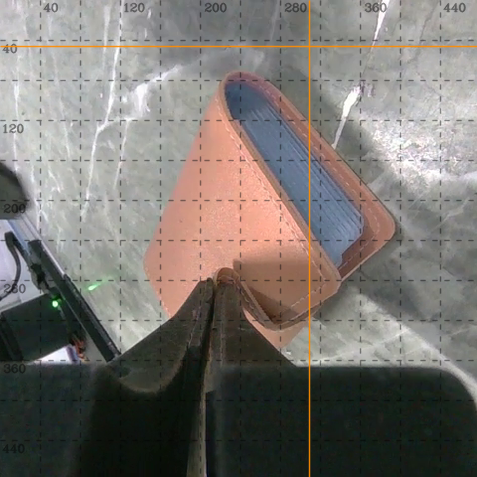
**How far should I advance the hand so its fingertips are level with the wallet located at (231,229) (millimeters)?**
14 mm.

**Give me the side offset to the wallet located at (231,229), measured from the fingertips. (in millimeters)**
Right 5 mm.

